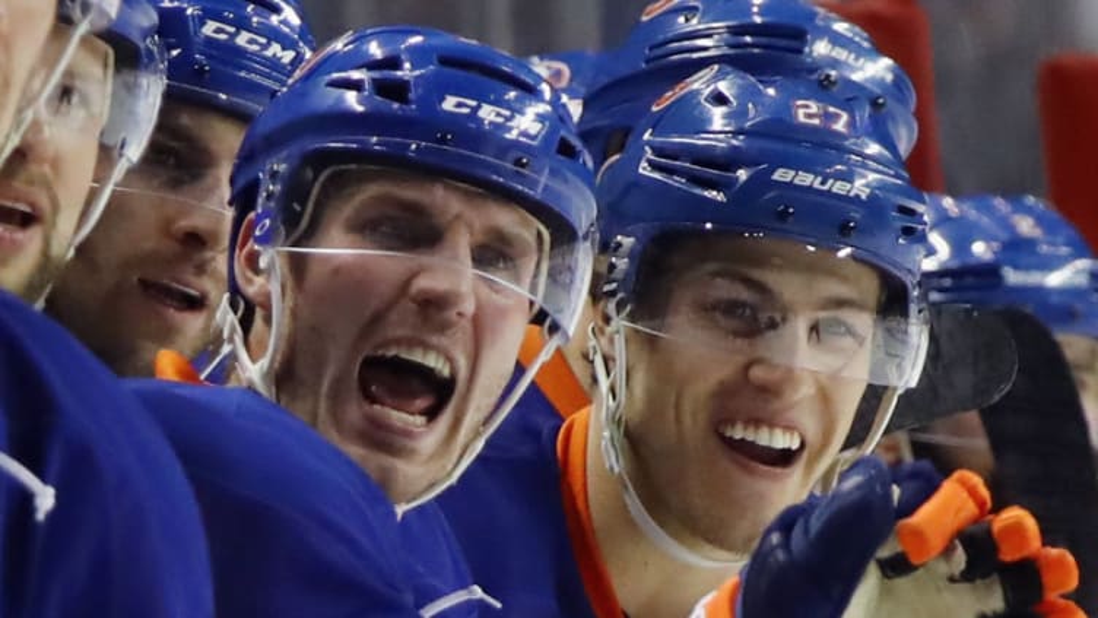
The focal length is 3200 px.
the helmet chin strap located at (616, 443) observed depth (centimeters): 205.4
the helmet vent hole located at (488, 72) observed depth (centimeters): 183.3
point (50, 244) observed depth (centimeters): 161.6
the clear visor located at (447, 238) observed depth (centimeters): 178.8
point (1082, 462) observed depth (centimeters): 237.1
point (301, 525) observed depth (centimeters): 161.9
